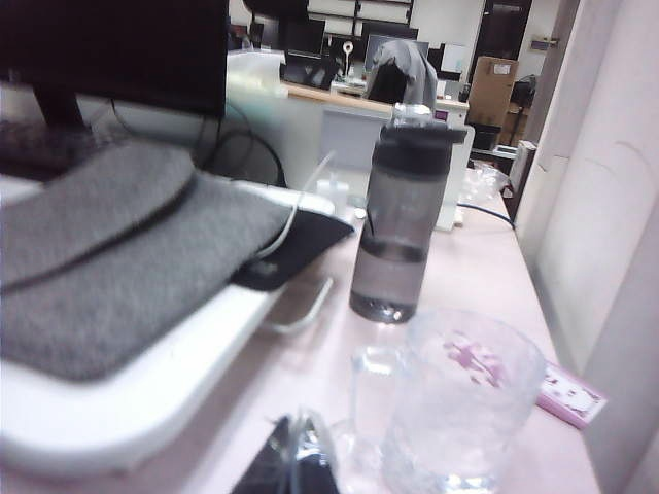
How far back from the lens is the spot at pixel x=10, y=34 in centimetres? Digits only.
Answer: 59.4
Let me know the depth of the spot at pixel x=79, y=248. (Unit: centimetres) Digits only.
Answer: 35.7
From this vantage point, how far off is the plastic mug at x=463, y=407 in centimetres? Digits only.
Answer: 24.0
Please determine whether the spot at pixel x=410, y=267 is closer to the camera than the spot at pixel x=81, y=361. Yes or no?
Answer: no
